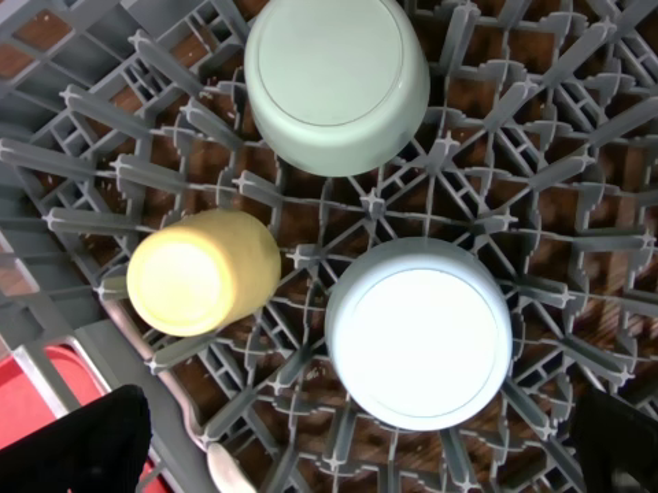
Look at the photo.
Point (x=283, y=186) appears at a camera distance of 33.3 centimeters.
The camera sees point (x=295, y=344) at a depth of 32.6 centimeters.
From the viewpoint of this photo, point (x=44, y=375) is 26.3 centimeters away.
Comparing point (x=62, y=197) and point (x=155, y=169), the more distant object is point (x=62, y=197).
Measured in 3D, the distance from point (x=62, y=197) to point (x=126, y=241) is 6.5 centimeters.
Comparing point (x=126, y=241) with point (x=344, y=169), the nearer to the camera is point (x=344, y=169).
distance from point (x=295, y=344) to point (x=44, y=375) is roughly 15.1 centimeters
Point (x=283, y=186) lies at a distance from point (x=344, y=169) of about 6.8 centimeters.
